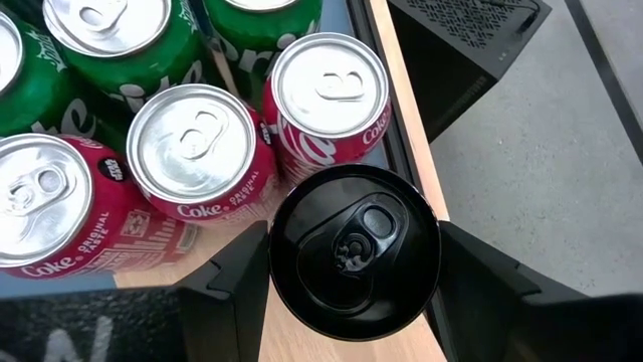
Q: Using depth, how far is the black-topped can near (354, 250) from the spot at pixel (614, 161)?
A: Approximately 154.8 centimetres.
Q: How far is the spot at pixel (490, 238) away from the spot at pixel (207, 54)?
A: Approximately 113.7 centimetres.
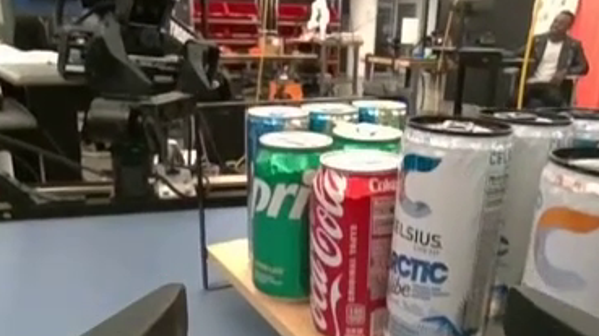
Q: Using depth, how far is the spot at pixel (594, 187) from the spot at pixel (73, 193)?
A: Approximately 75.5 centimetres.
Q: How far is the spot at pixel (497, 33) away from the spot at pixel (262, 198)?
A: Approximately 477.4 centimetres.
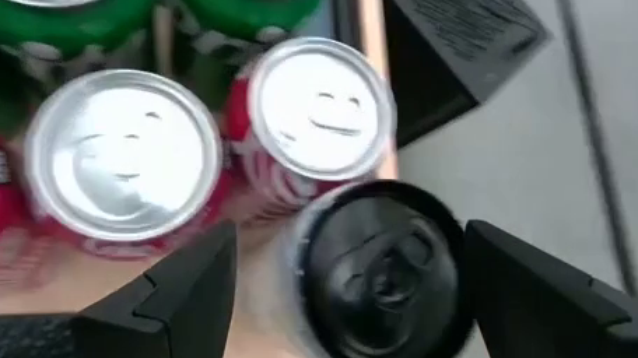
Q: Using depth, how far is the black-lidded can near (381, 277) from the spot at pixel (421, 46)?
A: Approximately 68.9 centimetres.
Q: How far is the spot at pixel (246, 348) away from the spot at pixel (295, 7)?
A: Approximately 18.0 centimetres.
